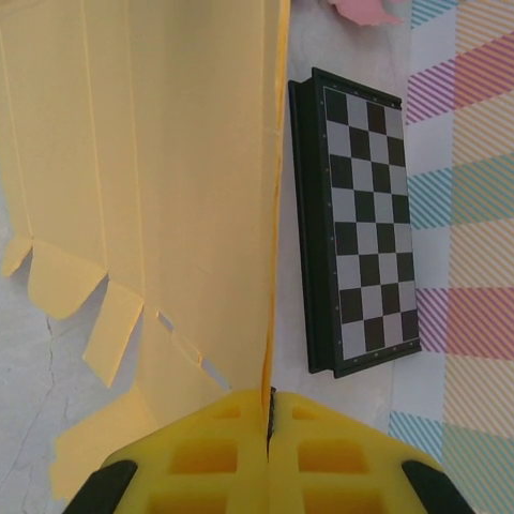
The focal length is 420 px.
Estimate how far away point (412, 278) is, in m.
0.58
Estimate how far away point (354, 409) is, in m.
0.55
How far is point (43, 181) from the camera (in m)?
0.25
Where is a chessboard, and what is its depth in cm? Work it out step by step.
Position in the image: (348, 141)
Opposite edges: (343, 78), (365, 367)
Apparent size = sqrt((365 - 343)**2 + (367 - 78)**2) = 290 px
True size ~ 35.2 cm
Distance from the camera = focal length * true size / apparent size = 420 * 35.2 / 290 = 51.0 cm
